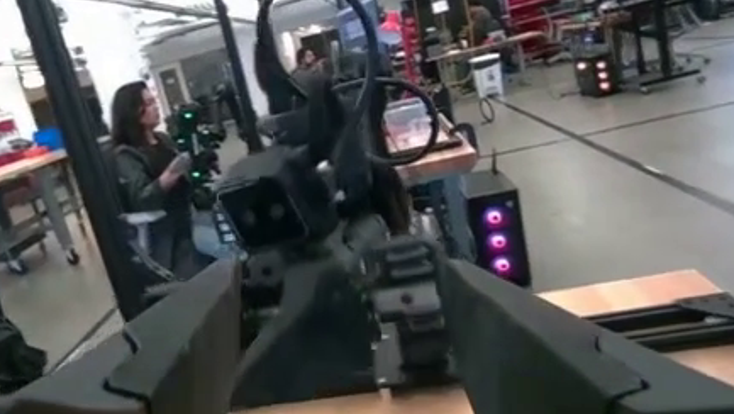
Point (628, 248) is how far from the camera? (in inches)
112.7 inches.
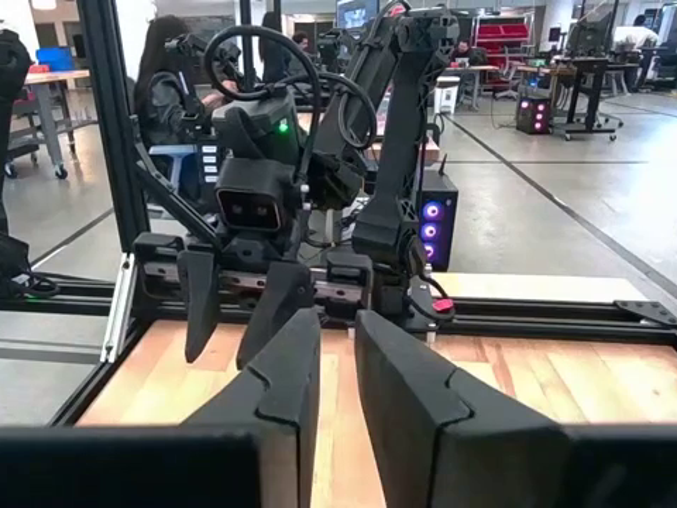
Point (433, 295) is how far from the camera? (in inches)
27.5 inches.
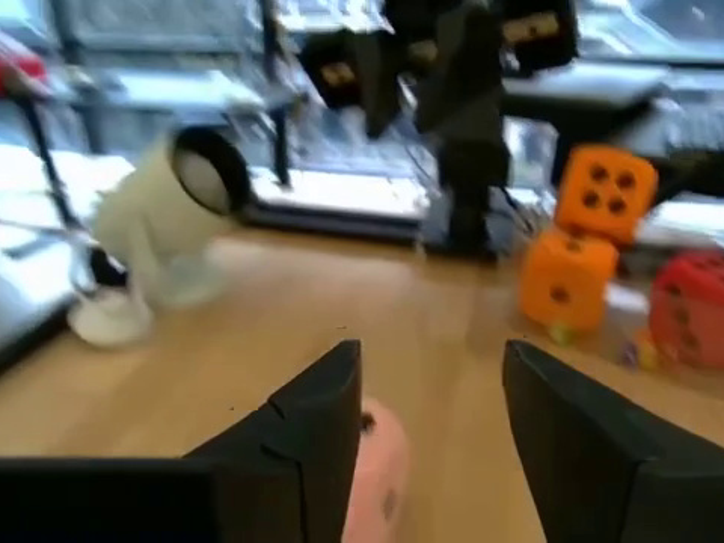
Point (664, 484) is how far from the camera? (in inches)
2.1 inches.
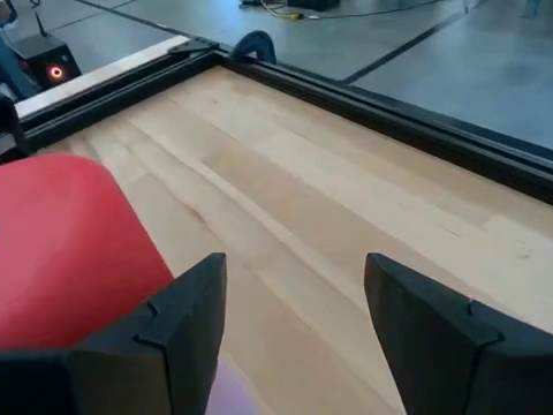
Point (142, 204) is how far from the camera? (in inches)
13.7 inches.
